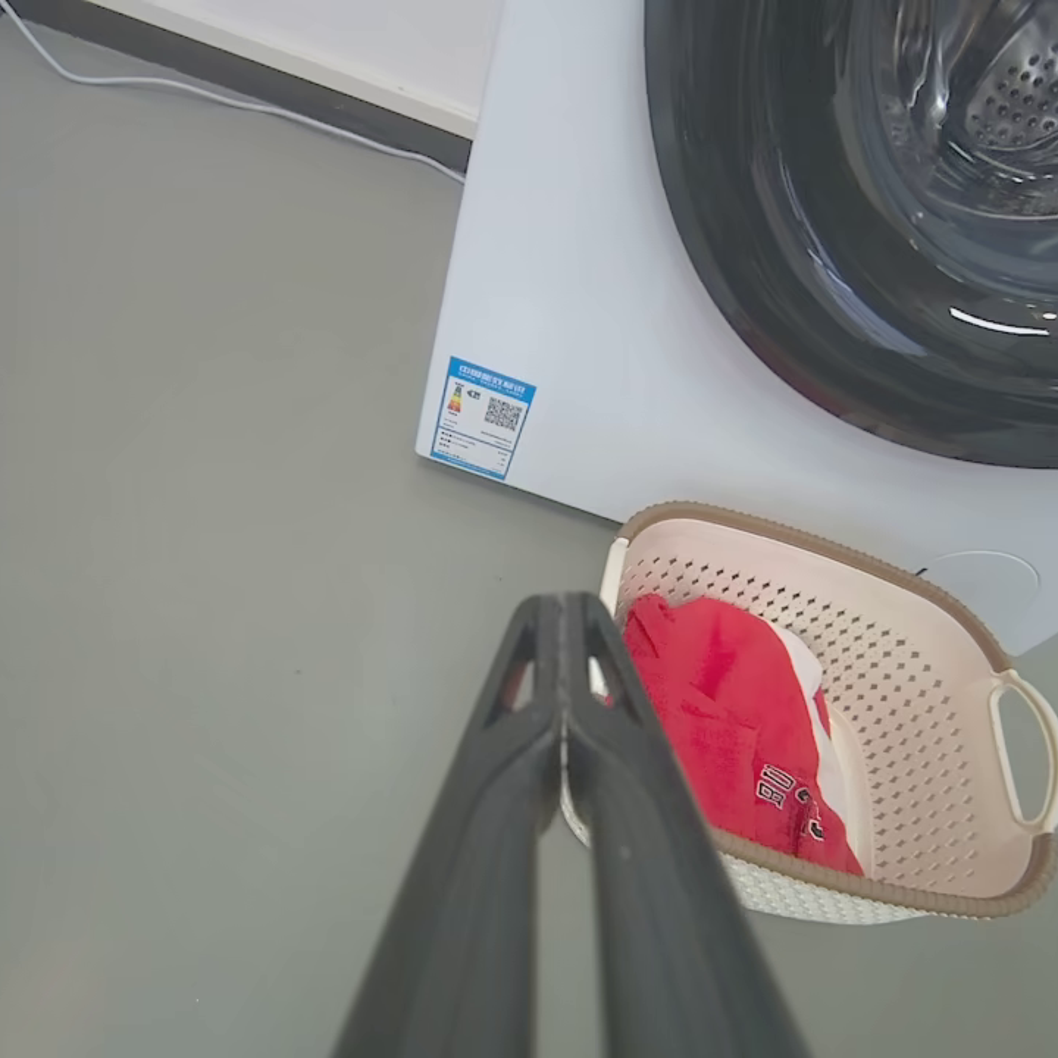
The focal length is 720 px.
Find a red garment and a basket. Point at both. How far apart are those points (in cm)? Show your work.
Red garment: at (709, 651), depth ≈ 61.6 cm
Basket: at (957, 857), depth ≈ 52.4 cm
Offset in the image plane ≈ 21.9 cm
Depth offset = 61.6 - 52.4 = 9.2 cm
Straight-line distance = sqrt(offset in the image plane^2 + depth offset^2) = sqrt(21.9^2 + 9.2^2) = 23.8 cm
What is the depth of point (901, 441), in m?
0.541
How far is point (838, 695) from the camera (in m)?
0.688
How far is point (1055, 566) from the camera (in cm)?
65.0
